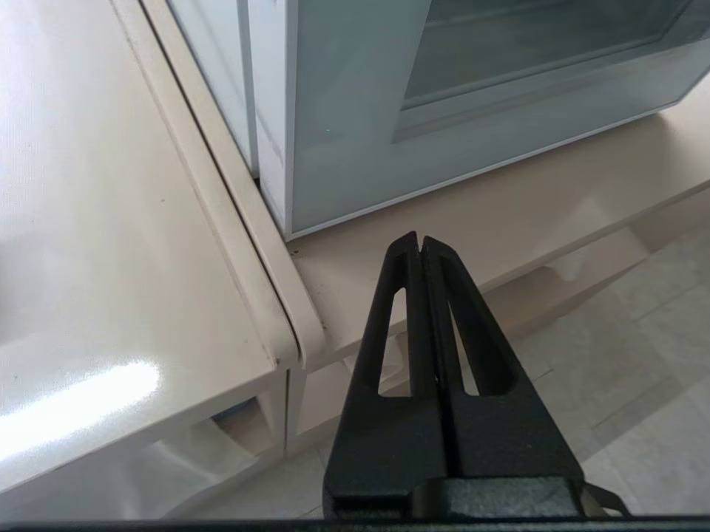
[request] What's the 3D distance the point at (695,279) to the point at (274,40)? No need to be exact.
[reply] 157 centimetres
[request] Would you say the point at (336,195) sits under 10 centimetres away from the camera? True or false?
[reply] False
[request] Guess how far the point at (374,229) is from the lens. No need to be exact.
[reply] 33 centimetres
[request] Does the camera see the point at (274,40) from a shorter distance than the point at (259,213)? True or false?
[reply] True
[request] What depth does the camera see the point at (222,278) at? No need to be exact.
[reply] 30 centimetres
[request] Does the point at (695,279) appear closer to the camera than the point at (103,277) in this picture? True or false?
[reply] False
